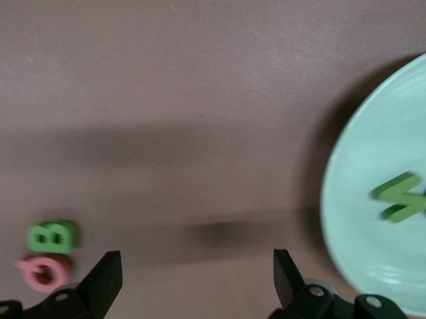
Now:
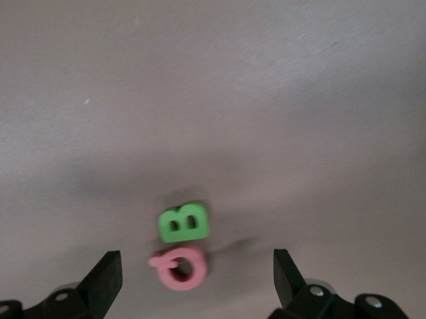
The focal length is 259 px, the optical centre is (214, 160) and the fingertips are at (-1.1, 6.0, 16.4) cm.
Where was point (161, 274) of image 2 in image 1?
[24, 275]
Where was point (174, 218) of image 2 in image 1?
[41, 232]
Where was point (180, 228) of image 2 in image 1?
[46, 241]
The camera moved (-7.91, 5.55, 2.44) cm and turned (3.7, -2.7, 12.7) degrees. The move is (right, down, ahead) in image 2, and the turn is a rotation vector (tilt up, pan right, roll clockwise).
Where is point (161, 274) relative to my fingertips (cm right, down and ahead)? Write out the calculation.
Match in image 1: (24, 275)
Lens distortion: small
Without the rotation = (24, 275) rotated by (-3.7, 2.7, -12.7) degrees = (67, 330)
Shift in x = 67 - 161 = -94 px
Pixels from centre = 67 - 214 = -147 px
Depth = (focal length · move right - pixels from centre · move ahead) / shift = (259 · (-7.91) - (-147) · 2.44) / (-94) = (-2048.69 - (-358.68)) / (-94) = -1690.01 / (-94) = 18.0 cm
Right of the camera = (x - centre x) · depth / focal length = (161 - 214) · 18.0 / 259 = -3.7 cm
Down from the camera = (y - centre y) · depth / focal length = (274 - 160) · 18.0 / 259 = 7.9 cm
Offset = (right, down, depth) - fingertips = (-3.7, 7.9, 18.0) - (-1.1, 6.0, 16.4) = (-2.6, 1.9, 1.6) cm
Would the fingertips close on that exact spot? no
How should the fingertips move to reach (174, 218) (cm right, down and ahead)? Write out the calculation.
Match in image 1: (41, 232)
Lens distortion: small
Without the rotation = (41, 232) rotated by (-3.7, 2.7, -12.7) degrees = (76, 283)
Shift in x = 76 - 174 = -98 px
Pixels from centre = 76 - 214 = -138 px
Depth = (focal length · move right - pixels from centre · move ahead) / shift = (259 · (-7.91) - (-138) · 2.44) / (-98) = (-2048.69 - (-336.72)) / (-98) = -1711.97 / (-98) = 17.5 cm
Right of the camera = (x - centre x) · depth / focal length = (174 - 214) · 17.5 / 259 = -2.7 cm
Down from the camera = (y - centre y) · depth / focal length = (218 - 160) · 17.5 / 259 = 3.9 cm
Offset = (right, down, depth) - fingertips = (-2.7, 3.9, 17.5) - (-1.1, 6.0, 16.4) = (-1.6, -2.1, 1.1) cm
Would the fingertips close on that exact spot? no
